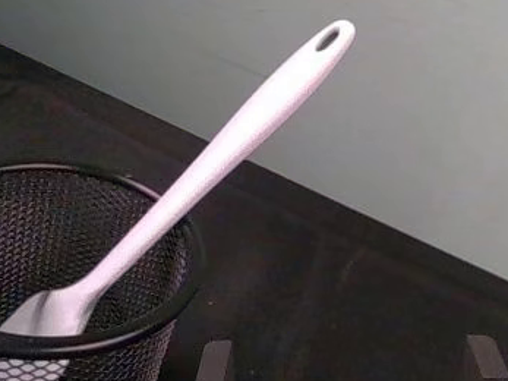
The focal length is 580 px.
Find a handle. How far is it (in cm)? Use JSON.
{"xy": [299, 76], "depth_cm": 19.5}
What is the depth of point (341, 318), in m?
0.337
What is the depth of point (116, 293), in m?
0.225
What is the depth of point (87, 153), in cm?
39.6
